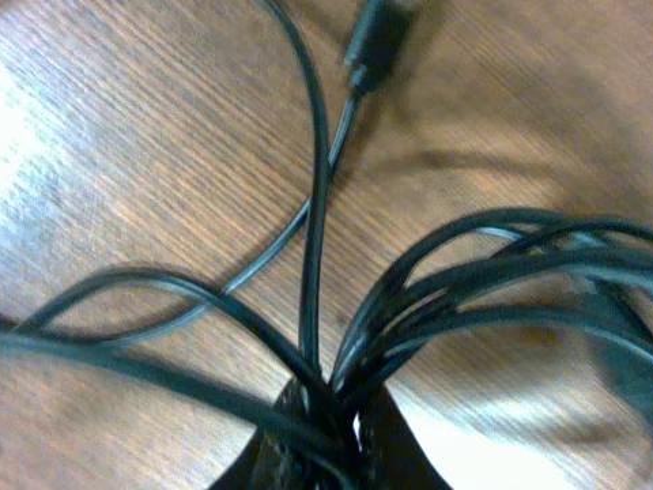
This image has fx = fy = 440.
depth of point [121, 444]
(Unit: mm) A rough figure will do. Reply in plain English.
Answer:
In this image, the depth of point [121, 444] is roughly 143 mm.
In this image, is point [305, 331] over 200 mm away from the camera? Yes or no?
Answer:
no
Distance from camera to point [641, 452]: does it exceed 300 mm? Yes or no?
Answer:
no
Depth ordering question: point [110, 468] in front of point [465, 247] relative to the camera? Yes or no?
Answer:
no
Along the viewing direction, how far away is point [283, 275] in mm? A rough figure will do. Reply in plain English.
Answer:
The distance between the lens and point [283, 275] is 128 mm.
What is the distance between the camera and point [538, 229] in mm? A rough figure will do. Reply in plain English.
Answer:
From the lens, point [538, 229] is about 118 mm away.
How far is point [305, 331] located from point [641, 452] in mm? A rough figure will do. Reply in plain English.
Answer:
From point [305, 331] to point [641, 452] it is 111 mm.
